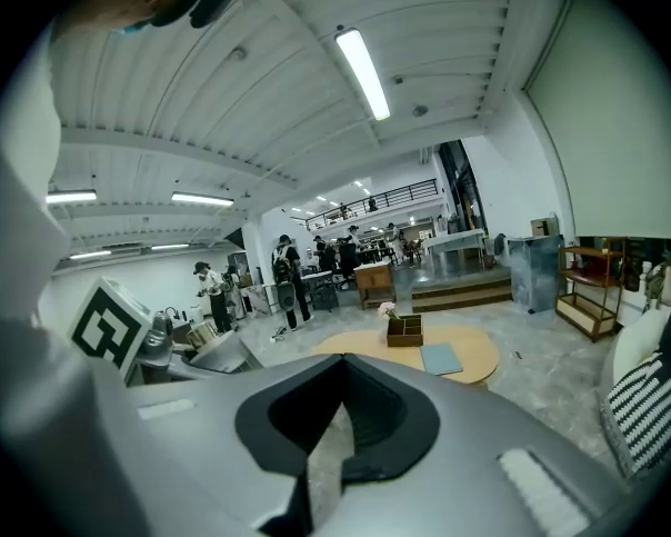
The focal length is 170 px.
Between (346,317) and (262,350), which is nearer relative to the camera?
(262,350)

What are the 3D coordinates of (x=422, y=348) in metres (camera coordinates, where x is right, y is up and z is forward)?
(0.426, -0.393, 0.716)

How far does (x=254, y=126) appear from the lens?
63.34 inches

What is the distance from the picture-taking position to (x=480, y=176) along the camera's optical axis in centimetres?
227.7

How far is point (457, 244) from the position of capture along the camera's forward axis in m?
2.673

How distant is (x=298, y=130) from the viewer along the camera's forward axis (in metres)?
1.904

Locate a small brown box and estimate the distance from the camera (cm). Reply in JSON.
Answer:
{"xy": [406, 330], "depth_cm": 83.3}

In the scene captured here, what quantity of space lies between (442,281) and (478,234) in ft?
3.772

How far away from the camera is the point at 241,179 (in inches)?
106.48

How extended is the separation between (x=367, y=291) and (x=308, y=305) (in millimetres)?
1404

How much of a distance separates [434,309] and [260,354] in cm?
238.7

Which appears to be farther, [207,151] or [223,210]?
[223,210]

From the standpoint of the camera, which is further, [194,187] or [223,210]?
[223,210]

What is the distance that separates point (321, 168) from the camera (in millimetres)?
2974

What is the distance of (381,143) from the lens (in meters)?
2.358

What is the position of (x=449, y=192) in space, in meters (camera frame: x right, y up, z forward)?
(3.356, 2.275, 4.161)

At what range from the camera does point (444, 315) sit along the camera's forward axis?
180.5 cm

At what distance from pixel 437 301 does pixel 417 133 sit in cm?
259.6
